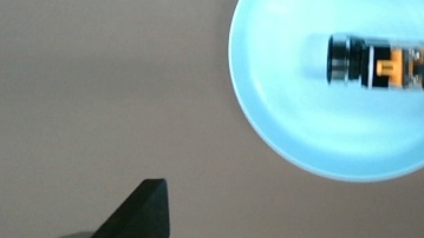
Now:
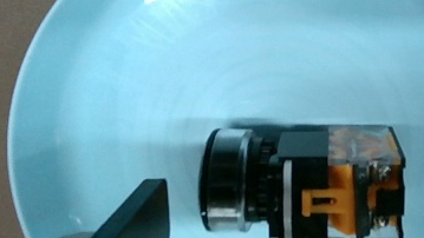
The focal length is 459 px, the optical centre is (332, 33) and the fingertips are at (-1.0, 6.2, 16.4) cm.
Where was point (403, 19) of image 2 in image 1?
out of view
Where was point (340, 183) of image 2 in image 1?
[396, 58]
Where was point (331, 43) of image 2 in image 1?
out of view
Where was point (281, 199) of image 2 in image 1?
[367, 65]
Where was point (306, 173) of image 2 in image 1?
[380, 52]
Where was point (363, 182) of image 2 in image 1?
[407, 58]
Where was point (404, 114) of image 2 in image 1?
out of view
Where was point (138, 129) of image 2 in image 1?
[289, 36]
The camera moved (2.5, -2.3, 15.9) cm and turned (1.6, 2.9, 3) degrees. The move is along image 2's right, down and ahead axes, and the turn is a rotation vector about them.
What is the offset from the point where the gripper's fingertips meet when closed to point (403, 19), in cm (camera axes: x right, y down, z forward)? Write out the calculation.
Match in image 1: out of view, so can't triangulate
Depth ≈ 16.7 cm
Right of the camera = (x - centre x) · depth / focal length = (403 - 332) · 16.7 / 459 = 2.6 cm
Down from the camera = (y - centre y) · depth / focal length = (19 - 33) · 16.7 / 459 = -0.5 cm
Offset = (right, down, depth) - fingertips = (2.6, -0.5, 16.7) - (-1.0, 6.2, 16.4) = (3.6, -6.7, 0.3) cm
Between the fingers? no
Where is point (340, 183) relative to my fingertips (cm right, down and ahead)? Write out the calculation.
Match in image 1: (396, 58)
Lens distortion: small
Corrected for the turn = (396, 58) rotated by (-1.6, -2.9, -3) degrees = (374, 68)
Disparity in y = 68 - 183 = -115 px
Pixels from centre = 68 - 33 = 35 px
Depth = (focal length · move down - pixels from centre · move ahead) / disparity = (459 · (-2.3) - 35 · 15.9) / (-115) = (-1055.7 - 556.5) / (-115) = -1612.2 / (-115) = 14.0 cm
Right of the camera = (x - centre x) · depth / focal length = (340 - 332) · 14.0 / 459 = 0.2 cm
Down from the camera = (y - centre y) · depth / focal length = (183 - 33) · 14.0 / 459 = 4.6 cm
Offset = (right, down, depth) - fingertips = (0.2, 4.6, 14.0) - (-1.0, 6.2, 16.4) = (1.2, -1.6, -2.4) cm
Between the fingers? maybe
